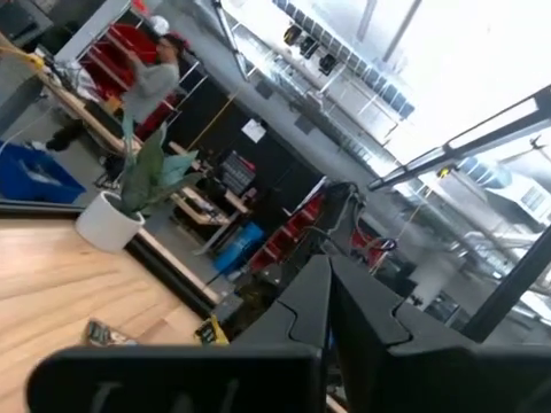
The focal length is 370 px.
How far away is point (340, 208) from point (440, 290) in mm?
4295

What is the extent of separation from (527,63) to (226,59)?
368.8cm

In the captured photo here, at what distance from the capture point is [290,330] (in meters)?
0.06

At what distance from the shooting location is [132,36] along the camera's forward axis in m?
4.88

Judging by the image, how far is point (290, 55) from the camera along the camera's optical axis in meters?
4.67

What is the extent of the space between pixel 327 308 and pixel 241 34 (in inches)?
217.51

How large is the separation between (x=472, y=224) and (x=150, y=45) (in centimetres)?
460.1

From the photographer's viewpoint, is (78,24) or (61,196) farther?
(78,24)

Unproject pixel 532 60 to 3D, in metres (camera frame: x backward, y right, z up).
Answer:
(-2.422, 1.752, 1.000)

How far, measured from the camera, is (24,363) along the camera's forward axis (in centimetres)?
35.9

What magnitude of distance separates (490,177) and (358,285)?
427.2 cm

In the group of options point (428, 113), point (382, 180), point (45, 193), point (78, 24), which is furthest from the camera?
point (78, 24)

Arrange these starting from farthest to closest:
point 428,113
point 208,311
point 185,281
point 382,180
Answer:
1. point 382,180
2. point 428,113
3. point 185,281
4. point 208,311

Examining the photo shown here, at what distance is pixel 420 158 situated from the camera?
166.84 inches

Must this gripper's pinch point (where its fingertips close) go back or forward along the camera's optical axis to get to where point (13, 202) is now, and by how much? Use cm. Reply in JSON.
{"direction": "forward", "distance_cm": 44.3}

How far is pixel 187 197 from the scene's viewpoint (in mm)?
2123

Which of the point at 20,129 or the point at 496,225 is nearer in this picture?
the point at 20,129

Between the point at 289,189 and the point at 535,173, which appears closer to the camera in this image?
the point at 535,173

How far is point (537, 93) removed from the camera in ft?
5.99

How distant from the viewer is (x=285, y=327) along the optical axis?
6.4 centimetres

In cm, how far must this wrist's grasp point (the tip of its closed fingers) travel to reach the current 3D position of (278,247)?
452.2

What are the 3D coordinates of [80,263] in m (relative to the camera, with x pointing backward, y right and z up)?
(-0.586, -0.299, -0.088)

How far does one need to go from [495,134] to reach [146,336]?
2513 millimetres

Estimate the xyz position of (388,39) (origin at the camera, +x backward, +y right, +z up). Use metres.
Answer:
(-3.587, 1.113, 1.640)

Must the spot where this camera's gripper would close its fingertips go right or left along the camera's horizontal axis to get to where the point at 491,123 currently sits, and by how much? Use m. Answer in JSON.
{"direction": "right", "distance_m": 1.385}

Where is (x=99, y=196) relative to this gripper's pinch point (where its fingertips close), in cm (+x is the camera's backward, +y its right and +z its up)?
(-57.0, -33.0, 3.7)

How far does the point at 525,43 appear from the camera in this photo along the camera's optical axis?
239.3 cm
